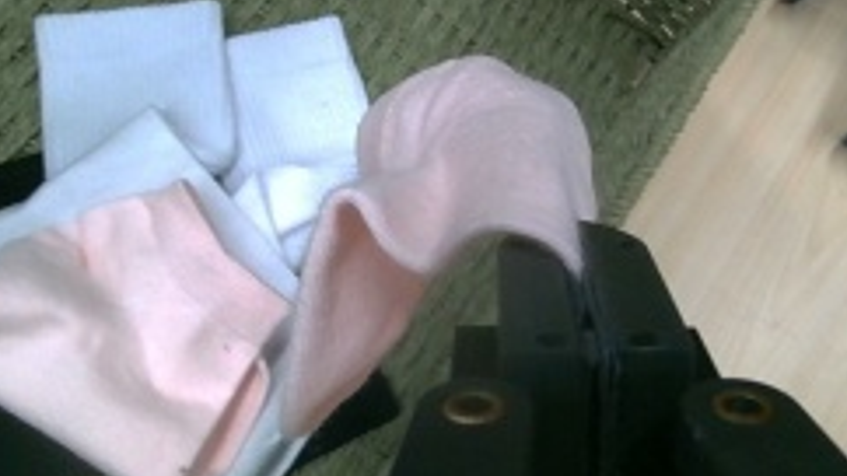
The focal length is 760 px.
**Question:** teleop here, will the pink cloth at [124, 323] fit between the pads at 0.062 m open? Yes or no?
**Answer:** no

**Question:** Please report the distance between the lens and the white cloth at [131, 57].
**Answer:** 0.295 m

**Question:** What's the camera depth reading for the pink cloth at [124, 323]?
**Answer:** 0.238 m

